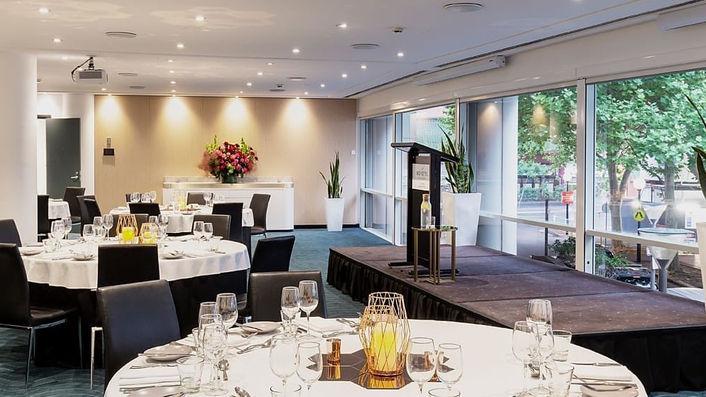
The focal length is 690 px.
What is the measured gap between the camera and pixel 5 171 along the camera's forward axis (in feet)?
29.3

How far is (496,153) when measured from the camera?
31.1ft

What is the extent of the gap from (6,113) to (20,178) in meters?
0.85

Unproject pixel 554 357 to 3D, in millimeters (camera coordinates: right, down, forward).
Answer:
(654, 516, 2249)

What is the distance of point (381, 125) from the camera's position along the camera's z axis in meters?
14.5

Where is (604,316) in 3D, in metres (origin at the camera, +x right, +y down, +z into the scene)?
(1.82, 0.85, 4.99)

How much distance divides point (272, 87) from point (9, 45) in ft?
18.3

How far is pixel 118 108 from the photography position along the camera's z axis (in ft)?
48.6

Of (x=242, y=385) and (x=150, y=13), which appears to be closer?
(x=242, y=385)

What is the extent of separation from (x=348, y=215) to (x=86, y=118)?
19.6 feet

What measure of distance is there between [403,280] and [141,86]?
861 centimetres

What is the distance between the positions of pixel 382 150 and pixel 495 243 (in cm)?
522

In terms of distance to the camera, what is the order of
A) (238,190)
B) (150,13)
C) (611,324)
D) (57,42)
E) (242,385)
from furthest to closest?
(238,190) → (57,42) → (150,13) → (611,324) → (242,385)

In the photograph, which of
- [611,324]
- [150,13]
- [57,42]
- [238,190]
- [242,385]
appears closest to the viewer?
[242,385]

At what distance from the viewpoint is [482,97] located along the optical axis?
9.48 meters

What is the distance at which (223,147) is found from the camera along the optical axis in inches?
581

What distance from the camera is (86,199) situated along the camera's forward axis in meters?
9.78

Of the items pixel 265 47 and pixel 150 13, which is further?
pixel 265 47

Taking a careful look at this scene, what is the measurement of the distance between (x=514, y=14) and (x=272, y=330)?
14.7 feet

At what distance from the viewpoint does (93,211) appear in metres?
9.75

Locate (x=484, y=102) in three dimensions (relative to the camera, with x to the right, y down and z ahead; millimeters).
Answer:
(1854, -1353, 9734)

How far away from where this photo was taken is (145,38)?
7793mm

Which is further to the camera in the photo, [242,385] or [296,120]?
[296,120]
